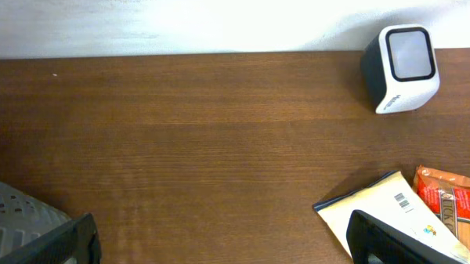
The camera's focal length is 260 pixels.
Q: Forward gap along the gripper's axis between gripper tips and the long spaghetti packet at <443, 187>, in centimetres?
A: 22.3 cm or so.
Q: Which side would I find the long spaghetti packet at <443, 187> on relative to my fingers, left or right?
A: Confirmed: right.
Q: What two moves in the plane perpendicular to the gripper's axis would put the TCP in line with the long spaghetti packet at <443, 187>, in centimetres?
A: You'd move 31.6 cm right and 15.3 cm down.
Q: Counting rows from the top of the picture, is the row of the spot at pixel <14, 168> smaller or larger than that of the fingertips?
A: The row number is smaller for the spot at pixel <14, 168>.
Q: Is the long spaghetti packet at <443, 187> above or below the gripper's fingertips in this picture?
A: In the picture, the long spaghetti packet at <443, 187> is above the gripper's fingertips.
